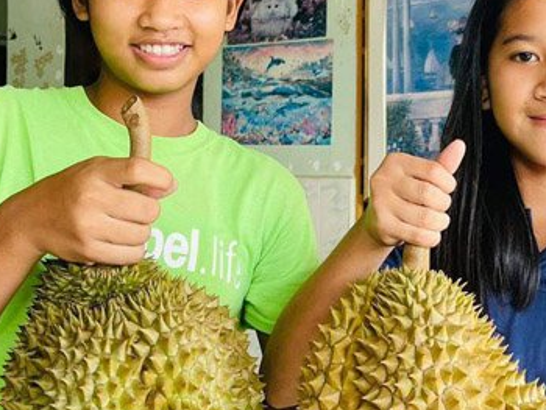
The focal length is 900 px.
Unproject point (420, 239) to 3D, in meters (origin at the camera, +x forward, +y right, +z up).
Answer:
(0.77, 0.13, -0.03)

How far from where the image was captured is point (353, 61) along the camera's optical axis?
9.48 feet

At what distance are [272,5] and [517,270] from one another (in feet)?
7.58

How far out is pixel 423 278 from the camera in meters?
0.79

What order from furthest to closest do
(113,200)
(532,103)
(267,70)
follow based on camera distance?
(267,70) → (532,103) → (113,200)

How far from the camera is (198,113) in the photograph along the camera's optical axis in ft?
10.7

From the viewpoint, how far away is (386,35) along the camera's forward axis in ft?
9.19

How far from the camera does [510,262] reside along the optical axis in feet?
3.03

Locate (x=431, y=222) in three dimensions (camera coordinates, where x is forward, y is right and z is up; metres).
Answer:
(0.76, 0.13, -0.01)

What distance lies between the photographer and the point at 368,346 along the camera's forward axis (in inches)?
31.0

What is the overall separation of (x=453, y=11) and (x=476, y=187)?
5.90ft

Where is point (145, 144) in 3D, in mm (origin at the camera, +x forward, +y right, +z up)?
(764, -106, 51)

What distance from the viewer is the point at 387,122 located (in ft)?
9.19

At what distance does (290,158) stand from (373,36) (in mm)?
515

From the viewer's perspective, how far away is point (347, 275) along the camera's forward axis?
84 centimetres

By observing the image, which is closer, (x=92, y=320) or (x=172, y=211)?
(x=92, y=320)

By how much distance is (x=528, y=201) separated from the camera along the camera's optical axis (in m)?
0.97

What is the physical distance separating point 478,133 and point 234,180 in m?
0.27

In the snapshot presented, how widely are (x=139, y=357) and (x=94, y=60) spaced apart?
40 cm

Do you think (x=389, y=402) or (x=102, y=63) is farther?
(x=102, y=63)

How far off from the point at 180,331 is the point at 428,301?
22cm

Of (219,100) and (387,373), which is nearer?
(387,373)

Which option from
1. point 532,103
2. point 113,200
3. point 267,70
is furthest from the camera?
point 267,70
